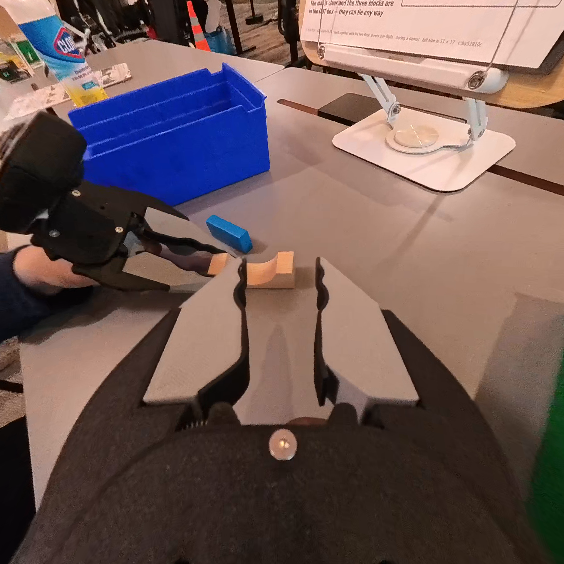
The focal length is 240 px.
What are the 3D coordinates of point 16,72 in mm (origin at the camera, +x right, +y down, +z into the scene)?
(-1612, -1269, 1437)

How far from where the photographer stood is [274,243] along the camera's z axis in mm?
300

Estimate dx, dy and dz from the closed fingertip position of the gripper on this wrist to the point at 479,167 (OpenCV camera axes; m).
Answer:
(0.266, -0.139, 0.165)

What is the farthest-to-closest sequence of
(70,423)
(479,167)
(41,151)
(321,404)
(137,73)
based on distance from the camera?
(137,73), (479,167), (70,423), (321,404), (41,151)

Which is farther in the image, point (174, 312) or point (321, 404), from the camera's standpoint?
point (321, 404)

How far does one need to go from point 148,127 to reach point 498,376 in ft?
1.987

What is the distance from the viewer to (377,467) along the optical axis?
4.6cm

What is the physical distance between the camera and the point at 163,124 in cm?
44.3

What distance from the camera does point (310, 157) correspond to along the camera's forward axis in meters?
0.398

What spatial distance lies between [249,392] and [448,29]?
36.4cm

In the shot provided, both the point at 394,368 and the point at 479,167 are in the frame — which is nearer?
the point at 394,368

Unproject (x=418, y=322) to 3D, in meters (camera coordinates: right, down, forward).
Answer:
(0.126, 0.038, 0.219)

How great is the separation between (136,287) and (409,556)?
22.9 cm

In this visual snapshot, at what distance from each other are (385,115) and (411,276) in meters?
0.356

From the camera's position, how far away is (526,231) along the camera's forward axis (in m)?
0.257

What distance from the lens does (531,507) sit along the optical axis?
0.475 ft

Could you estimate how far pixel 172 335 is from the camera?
0.081 meters

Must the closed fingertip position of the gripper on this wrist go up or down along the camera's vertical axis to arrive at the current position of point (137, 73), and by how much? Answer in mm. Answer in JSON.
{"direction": "up", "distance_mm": 760}

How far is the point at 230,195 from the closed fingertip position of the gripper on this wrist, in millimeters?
262

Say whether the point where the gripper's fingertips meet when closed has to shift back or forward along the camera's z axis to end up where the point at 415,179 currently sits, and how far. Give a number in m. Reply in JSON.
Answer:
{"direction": "forward", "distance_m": 0.171}

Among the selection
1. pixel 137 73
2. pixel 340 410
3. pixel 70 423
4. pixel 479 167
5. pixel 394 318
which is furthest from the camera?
pixel 137 73

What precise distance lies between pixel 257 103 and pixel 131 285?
308 millimetres

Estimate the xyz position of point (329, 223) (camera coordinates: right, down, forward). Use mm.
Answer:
(61, -75, 306)

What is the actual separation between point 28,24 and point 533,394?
3.284ft

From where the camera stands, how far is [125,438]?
5.4 cm

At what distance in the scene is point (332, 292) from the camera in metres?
0.102
